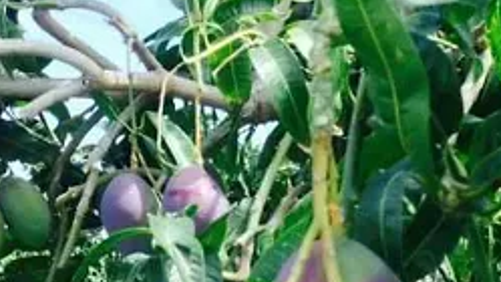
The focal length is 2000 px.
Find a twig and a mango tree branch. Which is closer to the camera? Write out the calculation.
Twig: pixel (258, 214), depth ≈ 176.5 cm
Mango tree branch: pixel (85, 83), depth ≈ 202.5 cm
Depths: 176.5 < 202.5
Closer: twig
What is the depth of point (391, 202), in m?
1.239
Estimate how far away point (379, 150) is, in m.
1.239
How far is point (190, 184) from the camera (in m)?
1.939
